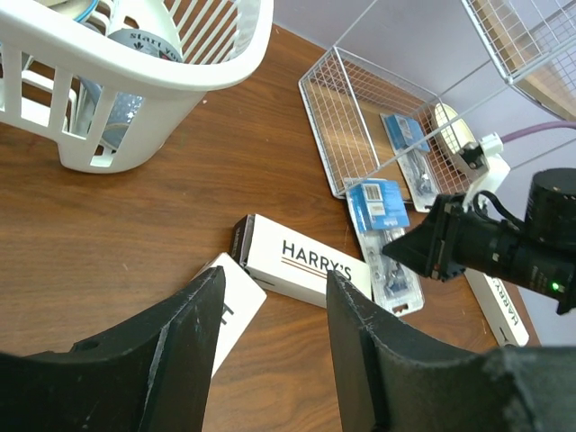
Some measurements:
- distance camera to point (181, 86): 17.8 cm.
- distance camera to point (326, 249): 38.2 cm.
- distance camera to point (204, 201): 35.2 cm.
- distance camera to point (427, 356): 6.3 cm.
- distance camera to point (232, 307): 28.7 cm.
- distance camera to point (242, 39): 24.8 cm.
